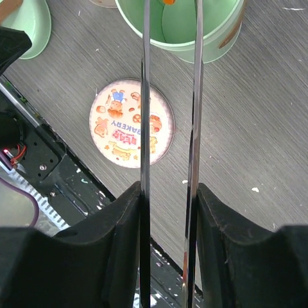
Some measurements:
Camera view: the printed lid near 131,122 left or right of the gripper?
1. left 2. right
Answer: 1. left
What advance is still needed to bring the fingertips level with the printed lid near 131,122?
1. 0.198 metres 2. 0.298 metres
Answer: 1. 0.198 metres
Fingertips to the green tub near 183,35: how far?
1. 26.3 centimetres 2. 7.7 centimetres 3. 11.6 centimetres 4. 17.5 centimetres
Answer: 1. 26.3 centimetres
